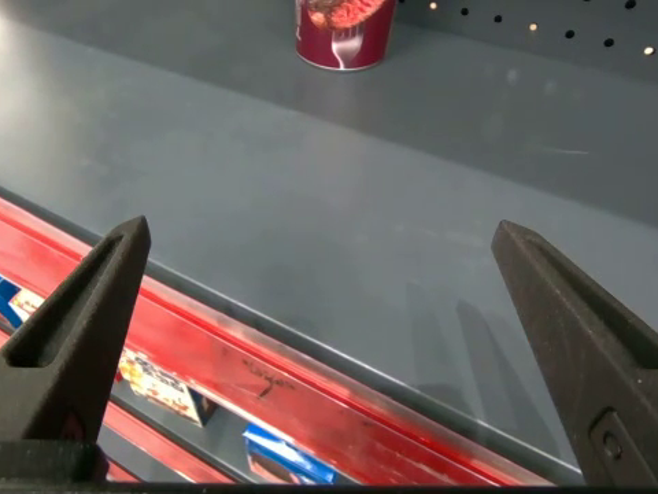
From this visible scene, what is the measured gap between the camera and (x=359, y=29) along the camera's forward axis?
26.9 cm

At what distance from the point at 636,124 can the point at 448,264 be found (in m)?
0.159

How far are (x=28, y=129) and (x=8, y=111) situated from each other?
0.96 inches

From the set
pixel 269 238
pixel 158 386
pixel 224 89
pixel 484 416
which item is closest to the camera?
pixel 484 416

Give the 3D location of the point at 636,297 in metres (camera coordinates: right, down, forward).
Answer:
(0.122, 0.020, 0.188)

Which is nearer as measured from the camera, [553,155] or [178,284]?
[178,284]

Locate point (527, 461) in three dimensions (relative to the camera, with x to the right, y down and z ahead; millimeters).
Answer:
(59, 65, 139)

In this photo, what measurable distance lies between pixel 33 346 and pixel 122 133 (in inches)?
7.35

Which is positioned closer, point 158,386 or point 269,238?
point 269,238

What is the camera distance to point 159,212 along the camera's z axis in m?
0.200

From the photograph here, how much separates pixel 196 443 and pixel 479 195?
1.198 ft

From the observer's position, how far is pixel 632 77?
0.949 feet

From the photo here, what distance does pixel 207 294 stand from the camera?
0.177 metres

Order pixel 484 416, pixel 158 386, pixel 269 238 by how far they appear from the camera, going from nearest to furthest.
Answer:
1. pixel 484 416
2. pixel 269 238
3. pixel 158 386

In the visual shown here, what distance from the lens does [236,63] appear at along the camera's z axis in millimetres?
278

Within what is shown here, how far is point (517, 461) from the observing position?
0.477 feet

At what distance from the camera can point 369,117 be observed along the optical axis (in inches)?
9.83

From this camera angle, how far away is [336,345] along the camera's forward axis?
0.543 feet

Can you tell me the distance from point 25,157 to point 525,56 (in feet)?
1.000

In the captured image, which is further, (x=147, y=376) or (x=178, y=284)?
(x=147, y=376)

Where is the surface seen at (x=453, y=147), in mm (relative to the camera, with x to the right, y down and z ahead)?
(64, -52, 238)

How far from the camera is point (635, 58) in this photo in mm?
307
